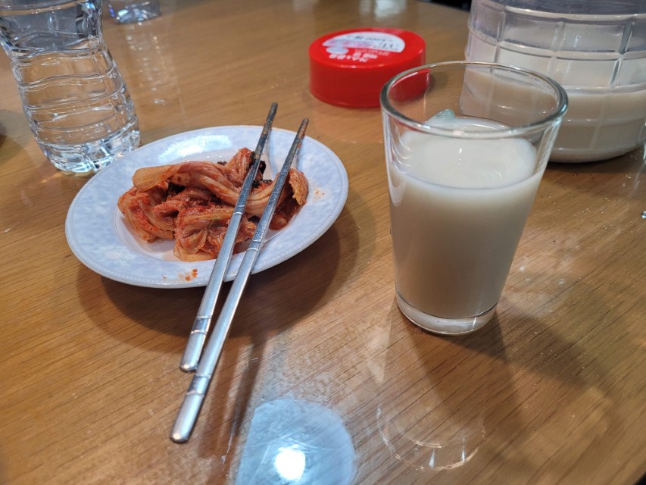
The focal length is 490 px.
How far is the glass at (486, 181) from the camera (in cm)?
21.5
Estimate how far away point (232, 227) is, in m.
0.261
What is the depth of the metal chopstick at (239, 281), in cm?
24.3
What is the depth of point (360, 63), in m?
0.425
